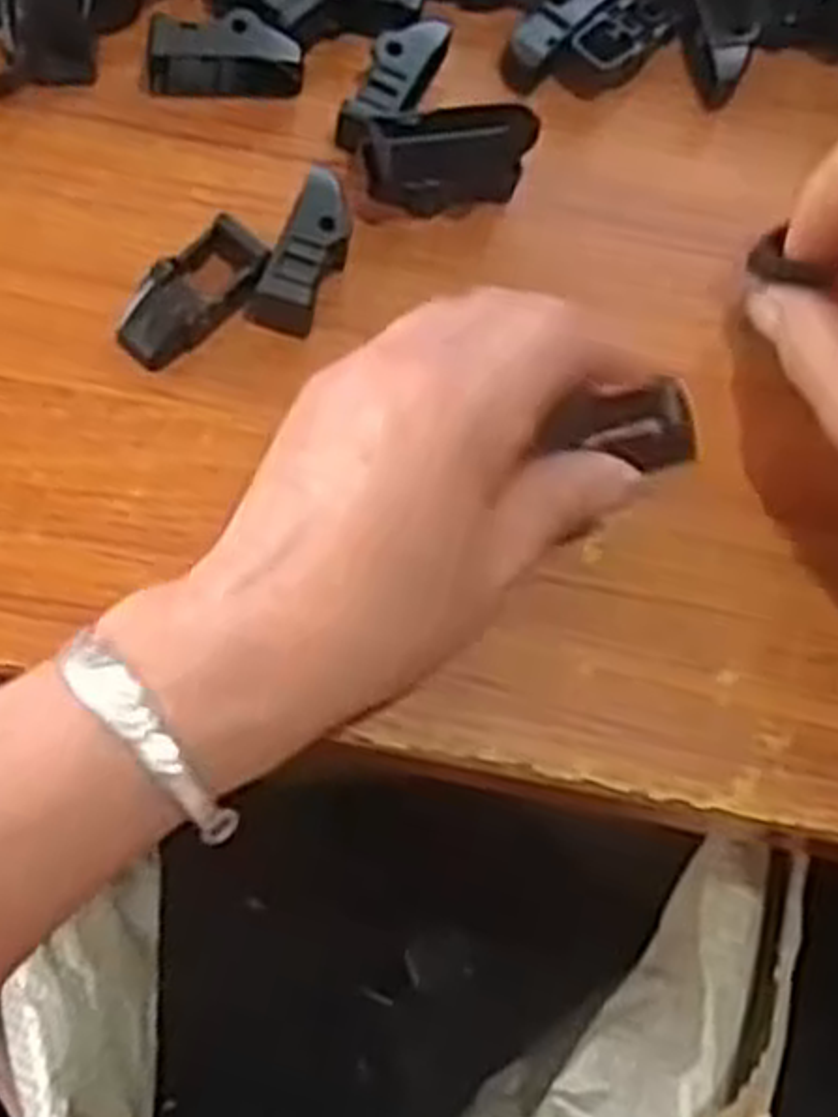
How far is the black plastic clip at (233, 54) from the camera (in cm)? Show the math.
Edges: (145, 54), (304, 54)
True size: about 5.2 cm
Size in the image = 304 - 145 = 159 px
Focal length: about 1420 px
Depth = focal length * true size / size in the image = 1420 * 5.2 / 159 = 46.4 cm
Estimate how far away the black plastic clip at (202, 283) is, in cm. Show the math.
Edges: (124, 353), (255, 235)
True size: about 5.4 cm
Size in the image = sqrt((255 - 124)^2 + (353 - 235)^2) = 176 px
Depth = focal length * true size / size in the image = 1420 * 5.4 / 176 = 43.6 cm
